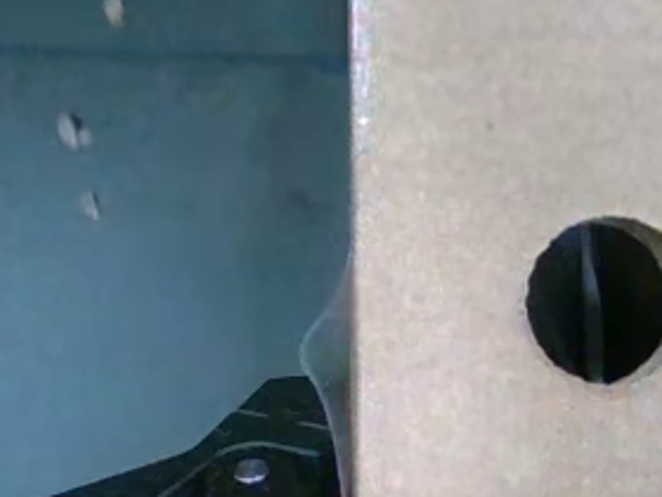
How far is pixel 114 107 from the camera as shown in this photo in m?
0.323

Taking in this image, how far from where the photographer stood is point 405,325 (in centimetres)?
11.6

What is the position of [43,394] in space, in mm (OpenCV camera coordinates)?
(-85, 45, 325)

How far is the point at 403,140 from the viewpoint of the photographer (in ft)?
0.387

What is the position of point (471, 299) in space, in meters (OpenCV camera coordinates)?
(0.016, 0.006, 0.116)

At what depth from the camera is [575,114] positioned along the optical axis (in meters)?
0.118

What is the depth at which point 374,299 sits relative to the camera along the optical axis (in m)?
0.117

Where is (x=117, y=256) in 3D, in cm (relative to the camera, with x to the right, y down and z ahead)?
(-6.3, 0.3, 32.5)

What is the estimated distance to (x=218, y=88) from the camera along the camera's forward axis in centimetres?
32.3

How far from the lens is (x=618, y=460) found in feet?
0.376

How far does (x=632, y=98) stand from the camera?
0.386ft

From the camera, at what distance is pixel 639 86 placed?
0.386 feet

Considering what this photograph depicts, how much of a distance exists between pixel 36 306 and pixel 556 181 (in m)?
0.238
